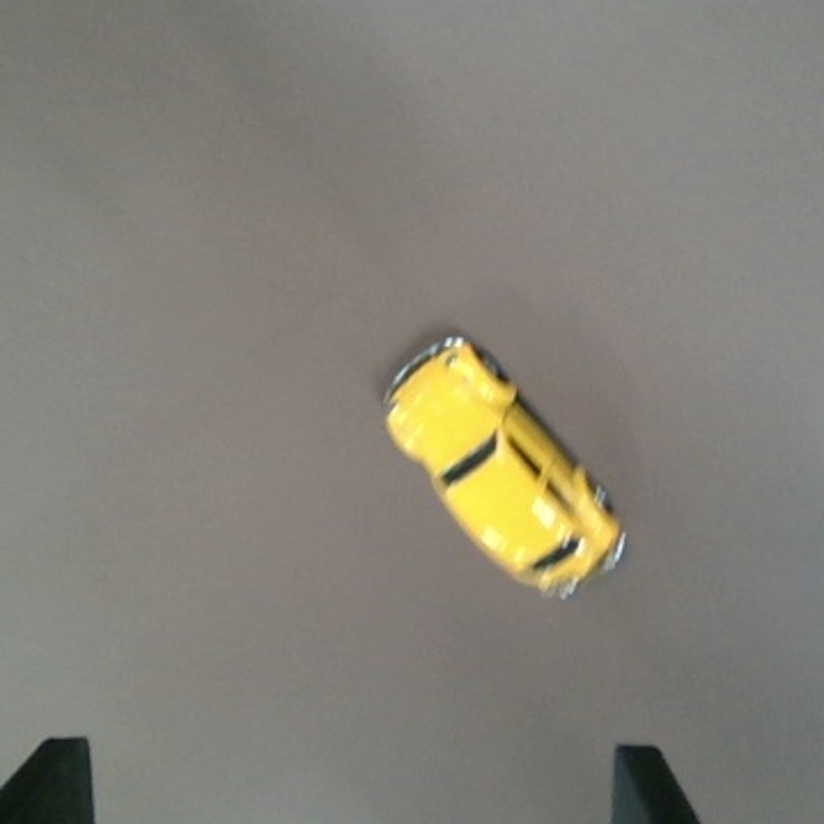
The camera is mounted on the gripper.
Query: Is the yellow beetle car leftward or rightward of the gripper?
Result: I'm going with right.
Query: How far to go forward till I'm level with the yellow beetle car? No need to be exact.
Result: Approx. 16 centimetres.
